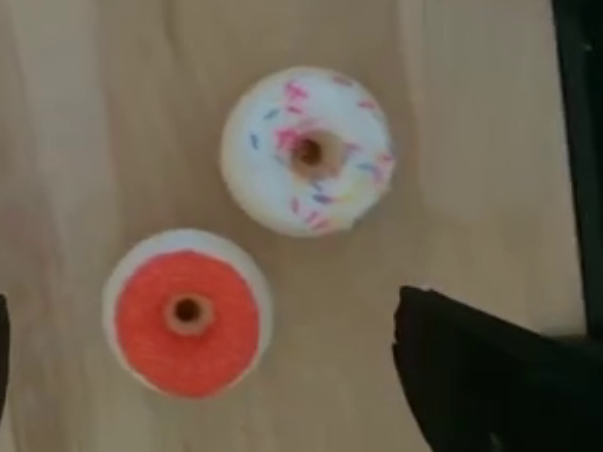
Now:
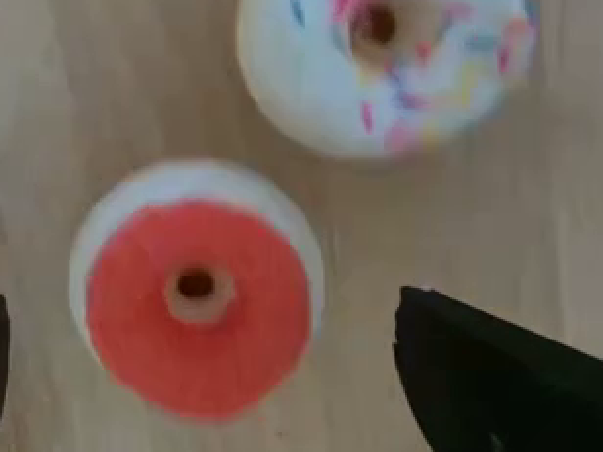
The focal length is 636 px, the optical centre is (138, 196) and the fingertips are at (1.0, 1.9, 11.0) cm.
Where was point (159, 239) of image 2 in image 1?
[164, 275]
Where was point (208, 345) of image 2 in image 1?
[193, 349]
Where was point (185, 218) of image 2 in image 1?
[181, 262]
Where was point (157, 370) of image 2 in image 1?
[158, 365]
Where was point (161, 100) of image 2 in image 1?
[174, 198]
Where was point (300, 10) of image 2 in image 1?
[256, 141]
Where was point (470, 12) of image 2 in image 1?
[360, 149]
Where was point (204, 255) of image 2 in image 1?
[193, 288]
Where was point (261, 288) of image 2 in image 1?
[229, 313]
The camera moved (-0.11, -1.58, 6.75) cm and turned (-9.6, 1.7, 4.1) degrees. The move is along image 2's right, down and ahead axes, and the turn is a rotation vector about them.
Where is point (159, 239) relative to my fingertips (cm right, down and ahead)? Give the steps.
Same point in image 1: (164, 275)
Lens distortion: small
Without the rotation = (164, 275) rotated by (9.6, -1.7, -4.1) degrees = (147, 167)
Shift in y = 167 - 239 = -72 px
Pixels from centre = 167 - 196 = -29 px
Depth = (focal length * move down - pixels from centre * move ahead) / shift = (636 * (-1.58) - (-29) * 6.75) / (-72) = (-1004.88 - (-195.75)) / (-72) = -809.13 / (-72) = 11.2 cm
Right of the camera = (x - centre x) * depth / focal length = (159 - 138) * 11.2 / 636 = 0.4 cm
Down from the camera = (y - centre y) * depth / focal length = (239 - 196) * 11.2 / 636 = 0.8 cm
Offset = (right, down, depth) - fingertips = (0.4, 0.8, 11.2) - (1.0, 1.9, 11.0) = (-0.6, -1.1, 0.2) cm
If I closed now, would that point be between the fingertips? maybe
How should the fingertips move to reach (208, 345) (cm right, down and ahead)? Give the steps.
Same point in image 1: (193, 349)
Lens distortion: small
Without the rotation = (193, 349) rotated by (9.6, -1.7, -4.1) degrees = (180, 236)
Shift in y = 236 - 345 = -109 px
Pixels from centre = 236 - 196 = 40 px
Depth = (focal length * move down - pixels from centre * move ahead) / shift = (636 * (-1.58) - 40 * 6.75) / (-109) = (-1004.88 - 270) / (-109) = -1274.88 / (-109) = 11.7 cm
Right of the camera = (x - centre x) * depth / focal length = (208 - 138) * 11.7 / 636 = 1.3 cm
Down from the camera = (y - centre y) * depth / focal length = (345 - 196) * 11.7 / 636 = 2.7 cm
Offset = (right, down, depth) - fingertips = (1.3, 2.7, 11.7) - (1.0, 1.9, 11.0) = (0.3, 0.8, 0.7) cm
If I closed now, would that point be between the fingertips? maybe
